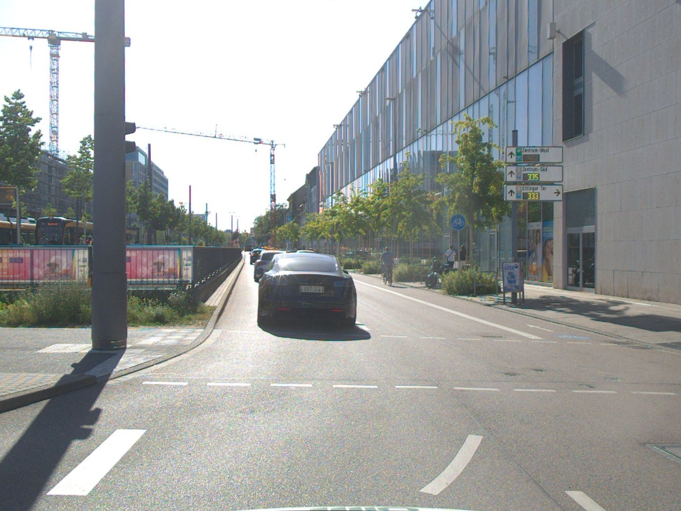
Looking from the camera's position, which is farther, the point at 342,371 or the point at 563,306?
the point at 563,306

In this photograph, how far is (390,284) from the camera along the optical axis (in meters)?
32.6

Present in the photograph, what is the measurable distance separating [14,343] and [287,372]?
4.73 meters

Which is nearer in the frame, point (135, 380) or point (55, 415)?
point (55, 415)

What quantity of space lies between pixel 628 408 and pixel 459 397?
1.69m

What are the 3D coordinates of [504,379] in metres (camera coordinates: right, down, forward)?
(2.02, 1.45, 8.52)

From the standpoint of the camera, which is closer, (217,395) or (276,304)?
(217,395)

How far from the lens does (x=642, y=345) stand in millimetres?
12906

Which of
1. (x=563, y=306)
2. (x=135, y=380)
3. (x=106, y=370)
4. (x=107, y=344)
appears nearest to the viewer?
(x=135, y=380)

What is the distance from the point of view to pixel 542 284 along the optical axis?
95.3ft

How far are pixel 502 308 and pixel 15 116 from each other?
17.8 meters

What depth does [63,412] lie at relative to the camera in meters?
6.30

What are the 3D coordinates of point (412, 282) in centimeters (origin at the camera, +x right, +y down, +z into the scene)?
(363, 132, 3477)

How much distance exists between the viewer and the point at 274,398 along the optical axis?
6.99 metres

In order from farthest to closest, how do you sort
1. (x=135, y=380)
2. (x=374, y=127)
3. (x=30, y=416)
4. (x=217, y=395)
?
1. (x=374, y=127)
2. (x=135, y=380)
3. (x=217, y=395)
4. (x=30, y=416)

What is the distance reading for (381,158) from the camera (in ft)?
210

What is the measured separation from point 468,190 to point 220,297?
36.6 feet

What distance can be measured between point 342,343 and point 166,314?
4.02m

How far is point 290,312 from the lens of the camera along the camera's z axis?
12.4m

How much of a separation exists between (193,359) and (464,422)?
4340 millimetres

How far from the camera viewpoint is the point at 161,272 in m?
16.7

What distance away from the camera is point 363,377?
8.45 meters

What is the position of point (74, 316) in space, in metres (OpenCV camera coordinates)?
(-5.26, 1.15, 13.50)
